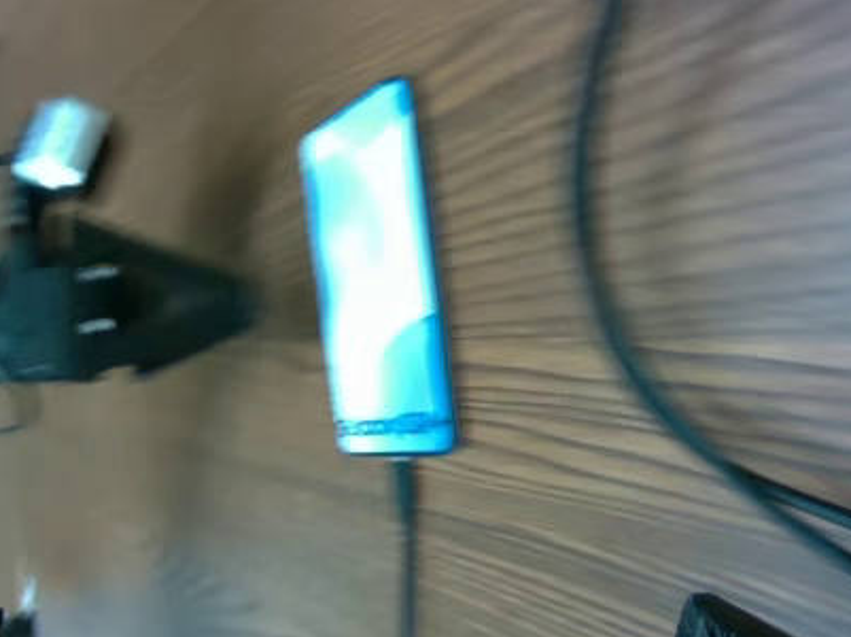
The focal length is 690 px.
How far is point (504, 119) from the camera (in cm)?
25.1
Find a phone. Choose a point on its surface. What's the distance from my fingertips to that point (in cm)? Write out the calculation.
Where the fingertips would meet: at (342, 628), depth ≈ 9.5 cm
Phone: at (385, 336), depth ≈ 30.1 cm
Ahead = object depth − fingertip depth = 30.1 − 9.5 = 20.6 cm
Right of the fingertips ≈ 1.8 cm
Down from the fingertips ≈ -5.2 cm
Straight-line distance = √(ahead² + right² + down²) = √(20.6² + 1.8² + (-5.2)²) = 21.3 cm
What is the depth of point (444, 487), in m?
0.293
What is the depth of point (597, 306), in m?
0.228
